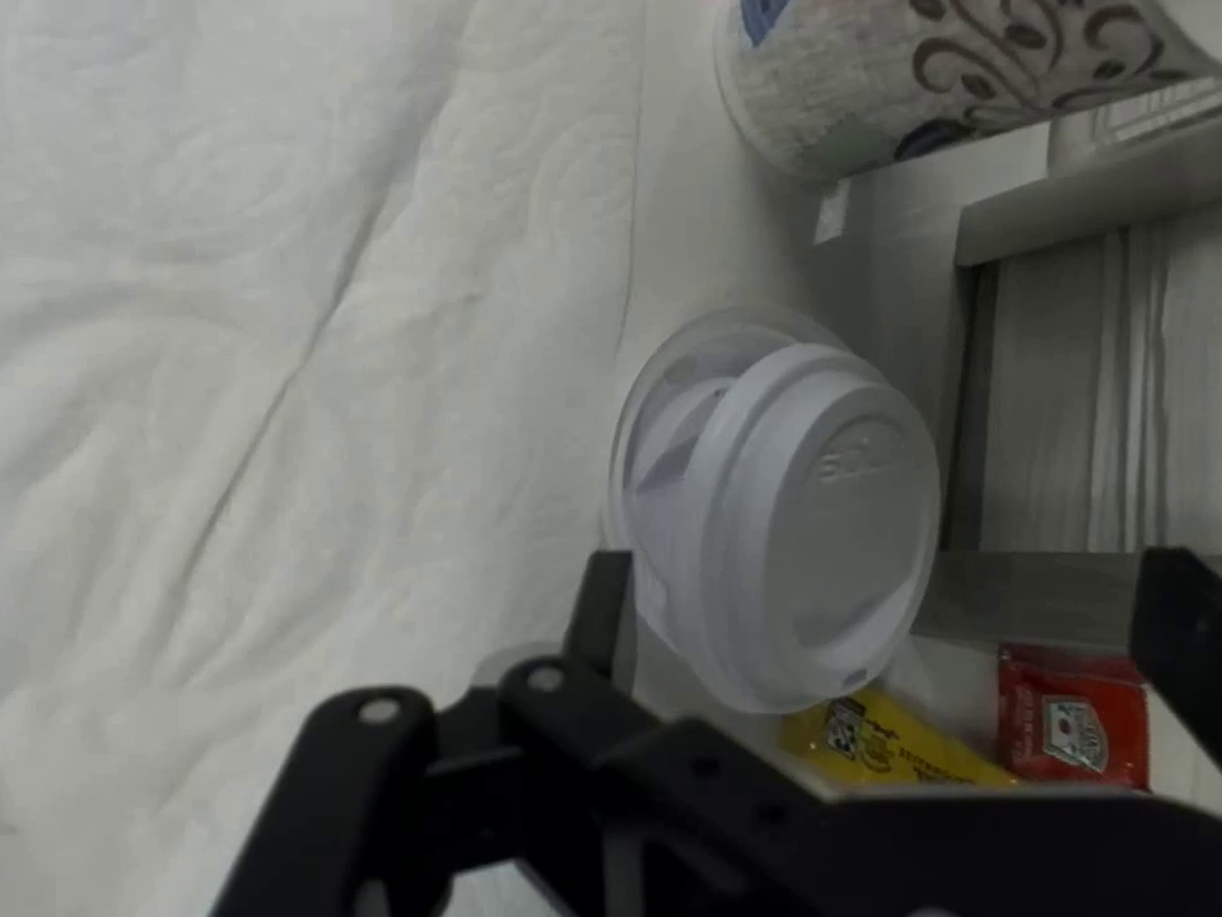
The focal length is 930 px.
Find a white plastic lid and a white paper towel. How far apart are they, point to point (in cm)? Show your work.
White plastic lid: pixel (773, 511), depth ~ 17.8 cm
White paper towel: pixel (264, 208), depth ~ 17.3 cm
Offset across the image ~ 11.0 cm
Depth offset = 17.8 - 17.3 = 0.5 cm
Distance = sqrt(offset across the image**2 + depth offset**2) = sqrt(11.0**2 + 0.5**2) = 11.0 cm
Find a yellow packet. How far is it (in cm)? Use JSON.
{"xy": [857, 736], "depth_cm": 24.7}
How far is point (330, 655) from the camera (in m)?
0.176
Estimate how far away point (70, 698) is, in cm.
15.2
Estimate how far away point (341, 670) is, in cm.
17.7
